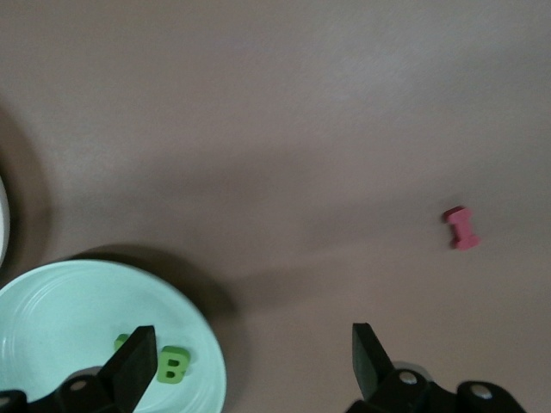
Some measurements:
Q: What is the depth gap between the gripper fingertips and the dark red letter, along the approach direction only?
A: about 89 millimetres
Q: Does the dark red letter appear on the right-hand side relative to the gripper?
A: yes
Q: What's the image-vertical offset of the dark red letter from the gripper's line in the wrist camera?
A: 33 millimetres up
